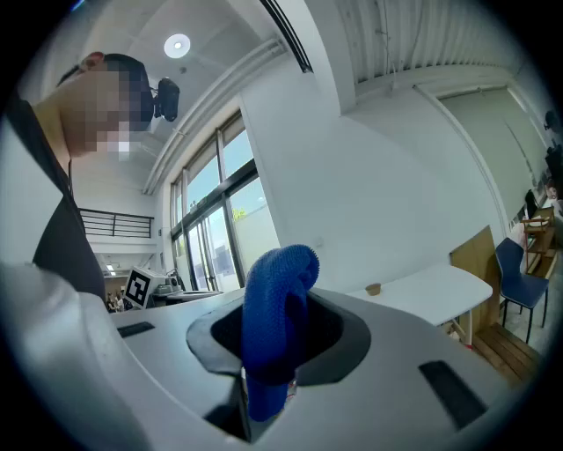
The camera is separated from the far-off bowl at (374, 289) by 2.4 ft.
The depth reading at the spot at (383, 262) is 3.0 ft.
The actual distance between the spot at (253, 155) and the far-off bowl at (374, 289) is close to 6.2 ft.
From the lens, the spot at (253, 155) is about 5.3 ft away.
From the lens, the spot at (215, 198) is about 7.5 ft away.
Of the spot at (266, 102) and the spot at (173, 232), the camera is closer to the spot at (266, 102).
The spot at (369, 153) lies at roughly 3.3 ft from the camera.
